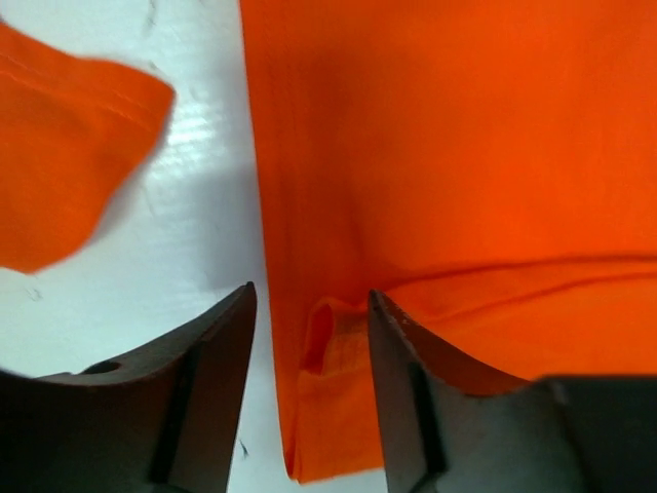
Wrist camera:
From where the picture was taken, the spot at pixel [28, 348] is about 172 millimetres away.
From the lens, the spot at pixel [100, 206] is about 139 millimetres away.
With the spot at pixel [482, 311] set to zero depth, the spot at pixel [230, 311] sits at -73 millimetres.
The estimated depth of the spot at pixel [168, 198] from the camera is 164 millimetres.
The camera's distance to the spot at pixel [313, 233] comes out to 178 millimetres.
